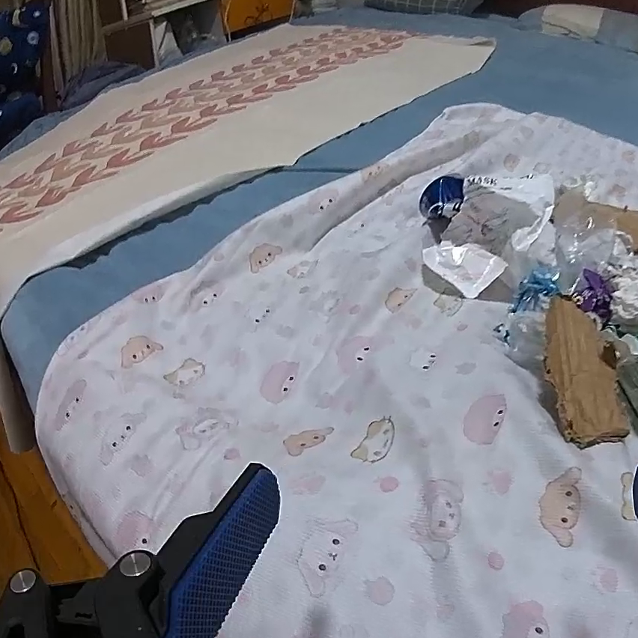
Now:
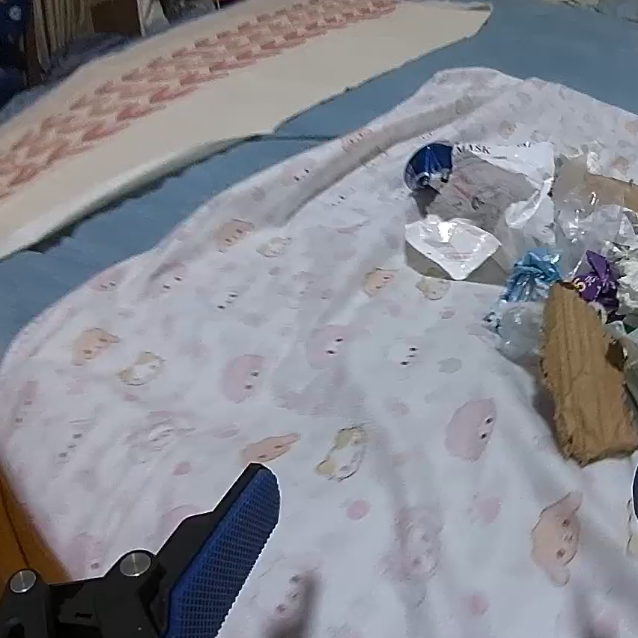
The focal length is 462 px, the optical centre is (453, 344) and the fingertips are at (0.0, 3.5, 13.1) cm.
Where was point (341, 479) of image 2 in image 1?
[373, 461]
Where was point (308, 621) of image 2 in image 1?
[345, 576]
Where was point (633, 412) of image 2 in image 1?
[625, 404]
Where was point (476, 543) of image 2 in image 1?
[491, 510]
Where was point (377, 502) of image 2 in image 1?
[405, 478]
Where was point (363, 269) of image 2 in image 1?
[386, 288]
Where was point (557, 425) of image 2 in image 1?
[558, 413]
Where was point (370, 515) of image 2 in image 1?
[399, 488]
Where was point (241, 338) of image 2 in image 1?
[277, 347]
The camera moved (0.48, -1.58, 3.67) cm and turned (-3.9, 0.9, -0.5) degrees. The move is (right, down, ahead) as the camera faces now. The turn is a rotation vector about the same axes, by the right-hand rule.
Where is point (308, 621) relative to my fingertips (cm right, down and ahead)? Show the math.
Same point in image 1: (345, 576)
Lens distortion: too large to triangulate
Estimated depth ≈ 13.7 cm
Right of the camera ≈ -5.2 cm
Down from the camera ≈ 9.8 cm
From the fingertips = (right, down, depth) - fingertips = (-5.2, 9.8, 13.7) - (0.0, 3.5, 13.1) = (-5.2, 6.3, 0.6) cm
Between the fingers? no
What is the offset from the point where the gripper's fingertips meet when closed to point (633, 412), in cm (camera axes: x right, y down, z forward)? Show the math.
Same point in image 1: (625, 404)
Lens distortion: small
Corrected for the turn = (625, 404) rotated by (3.9, -0.9, 0.5) degrees = (615, 373)
Disparity in y = 373 - 412 = -39 px
Pixels from centre = 373 - 344 = 29 px
Depth = (focal length × move down - pixels from centre × move ahead) / disparity = (462 × (-1.58) - 29 × 3.67) / (-39) = (-729.96 - 106.43) / (-39) = -836.39 / (-39) = 21.4 cm
Right of the camera ≈ 8.9 cm
Down from the camera ≈ 3.3 cm
From the fingertips = (right, down, depth) - fingertips = (8.9, 3.3, 21.4) - (0.0, 3.5, 13.1) = (8.9, -0.2, 8.3) cm
Between the fingers? no
